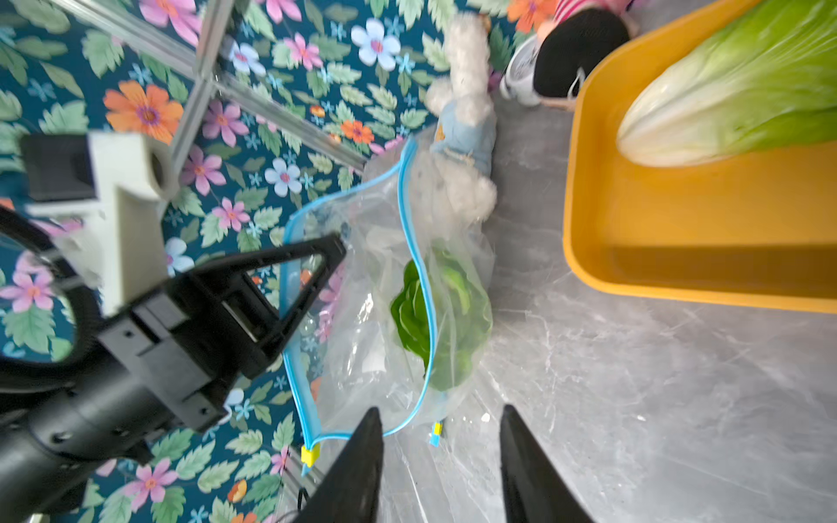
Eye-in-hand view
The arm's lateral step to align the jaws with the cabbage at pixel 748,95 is 22.8 cm right.
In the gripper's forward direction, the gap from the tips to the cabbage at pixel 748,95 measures 17.8 cm.
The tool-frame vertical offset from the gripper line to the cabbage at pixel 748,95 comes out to 9.1 cm up.
